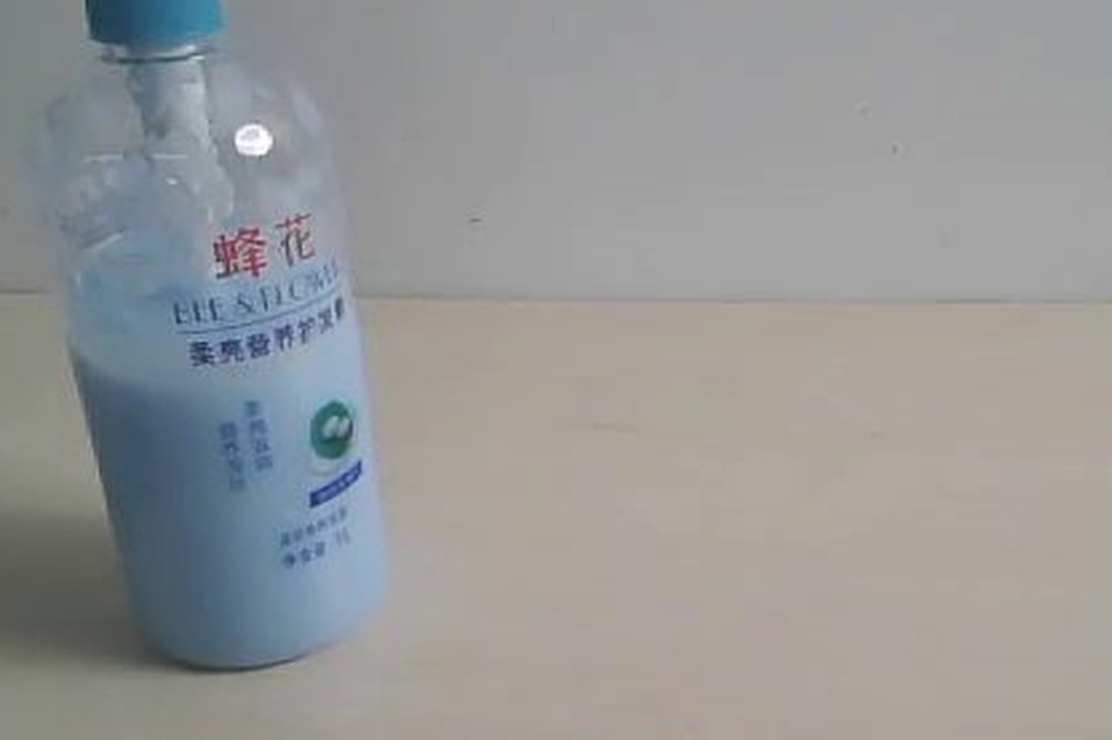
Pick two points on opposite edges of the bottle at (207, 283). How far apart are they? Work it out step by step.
Physical size ~ 7.9 cm
Endpoints: (63, 310), (344, 259)
Size in the image = sqrt((344 - 63)**2 + (310 - 259)**2) = 286 px
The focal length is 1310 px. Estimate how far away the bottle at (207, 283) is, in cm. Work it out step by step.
Depth = focal length * physical size / size in the image = 1310 * 7.9 / 286 = 36.2 cm
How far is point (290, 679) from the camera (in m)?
0.425
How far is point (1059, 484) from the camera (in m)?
0.520
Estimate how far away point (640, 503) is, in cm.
51.4
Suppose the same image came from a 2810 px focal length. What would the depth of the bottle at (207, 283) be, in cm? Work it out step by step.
Depth = focal length * physical size / size in the image = 2810 * 7.9 / 286 = 77.6 cm
